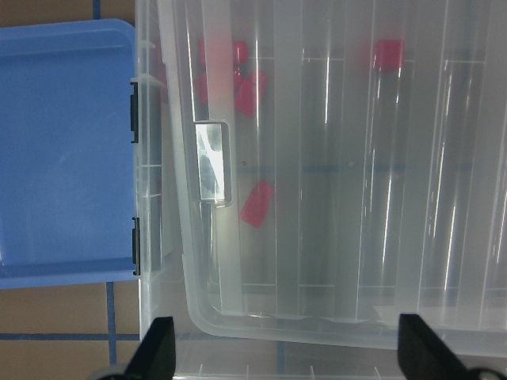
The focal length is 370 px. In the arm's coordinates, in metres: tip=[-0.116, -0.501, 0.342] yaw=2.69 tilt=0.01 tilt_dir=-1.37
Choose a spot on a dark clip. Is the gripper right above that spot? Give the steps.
Dark clip: at (135, 119)
Going straight down, the gripper lands at: (267, 209)
Gap right in the picture ≈ -0.118 m
Gap up in the picture ≈ 0.105 m
Picture right, in the arm's axes = (cos(yaw), sin(yaw)) = (cos(2.69), sin(2.69)) = (-0.900, 0.436)
Picture up, in the arm's axes = (-sin(yaw), cos(yaw)) = (-0.436, -0.900)
Move = gap right × picture right + gap up × picture up = -0.118 × (-0.900, 0.436) + 0.105 × (-0.436, -0.900) = (0.060, -0.146) m
New position = tip + move = (-0.116, -0.501) + (0.060, -0.146) = (-0.056, -0.647) m
Length of the move = √(0.060² + (-0.146)²) = 0.158 m
Lined up (within 0.02 m)? 0.158 ≥ 0.02, so no
